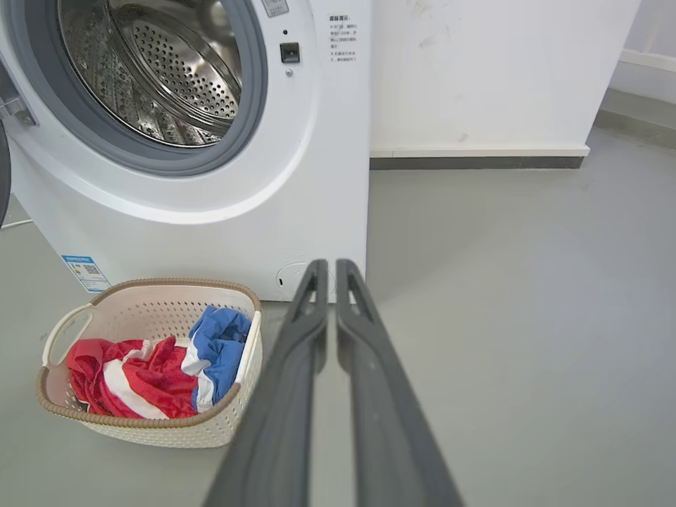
the spot at column 236, row 76 depth (from camera) (inches) = 30.8
farther from camera (the spot at column 475, row 70 vs the spot at column 486, row 329) = spot at column 475, row 70
depth of the spot at column 58, row 52 (inches) = 18.6
the spot at column 41, row 25 depth (inches) = 17.0
relative depth the spot at column 417, row 143 wrt the spot at column 98, row 81 (inches) = 16.3
